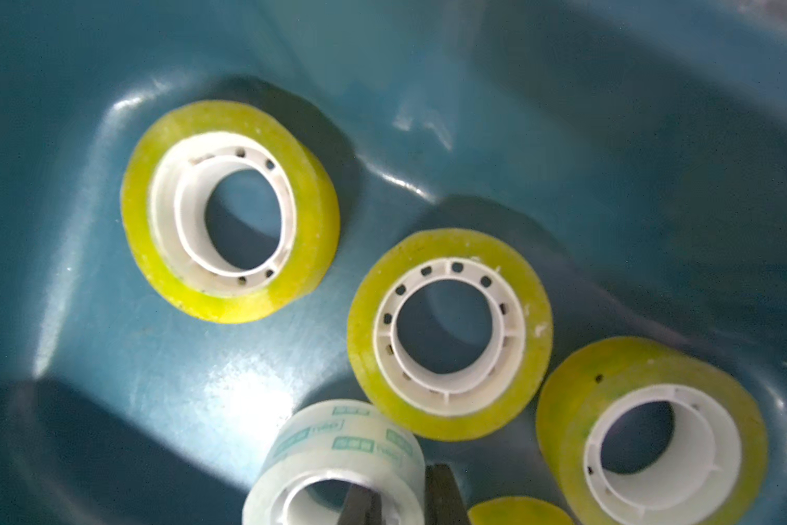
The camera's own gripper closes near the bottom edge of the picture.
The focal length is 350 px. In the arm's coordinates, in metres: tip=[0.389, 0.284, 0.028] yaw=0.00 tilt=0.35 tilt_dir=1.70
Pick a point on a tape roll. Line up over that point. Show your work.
Tape roll: pixel (212, 139)
Going straight down, the gripper lands at: (403, 499)
Offset right in the image ≈ -0.046 m
Offset up in the image ≈ 0.087 m
Image right, in the arm's axes = (cos(yaw), sin(yaw)) = (cos(0.00), sin(0.00)) = (1.000, 0.000)
Image up, in the arm's axes = (-sin(yaw), cos(yaw)) = (0.000, 1.000)
Move = offset right * image right + offset up * image up = -0.046 * (1.000, 0.000) + 0.087 * (0.000, 1.000) = (-0.046, 0.087) m
Target = tip + move = (0.389, 0.284) + (-0.046, 0.087) = (0.343, 0.371) m
Distance to move = sqrt((-0.046)^2 + 0.087^2) = 0.098 m
Lined up before the move (within 0.02 m)? 0.098 >= 0.02, so no
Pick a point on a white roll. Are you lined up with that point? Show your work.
White roll: pixel (337, 440)
Going straight down, the gripper lands at: (403, 499)
Offset right in the image ≈ -0.017 m
Offset up in the image ≈ 0.018 m
Image right, in the arm's axes = (cos(yaw), sin(yaw)) = (cos(0.00), sin(0.00)) = (1.000, 0.000)
Image up, in the arm's axes = (-sin(yaw), cos(yaw)) = (0.000, 1.000)
Move = offset right * image right + offset up * image up = -0.017 * (1.000, 0.000) + 0.018 * (0.000, 1.000) = (-0.017, 0.018) m
Target = tip + move = (0.389, 0.284) + (-0.017, 0.018) = (0.372, 0.302) m
Distance to move = sqrt((-0.017)^2 + 0.018^2) = 0.025 m
Lined up (within 0.02 m)? 0.025 >= 0.02, so no
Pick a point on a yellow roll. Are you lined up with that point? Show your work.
Yellow roll: pixel (455, 406)
Going straight down, the gripper lands at: (403, 499)
Offset right in the image ≈ 0.013 m
Offset up in the image ≈ 0.027 m
Image right, in the arm's axes = (cos(yaw), sin(yaw)) = (cos(0.00), sin(0.00)) = (1.000, 0.000)
Image up, in the arm's axes = (-sin(yaw), cos(yaw)) = (0.000, 1.000)
Move = offset right * image right + offset up * image up = 0.013 * (1.000, 0.000) + 0.027 * (0.000, 1.000) = (0.013, 0.027) m
Target = tip + move = (0.389, 0.284) + (0.013, 0.027) = (0.402, 0.311) m
Distance to move = sqrt(0.013^2 + 0.027^2) = 0.030 m
Lined up (within 0.02 m)? 0.030 >= 0.02, so no
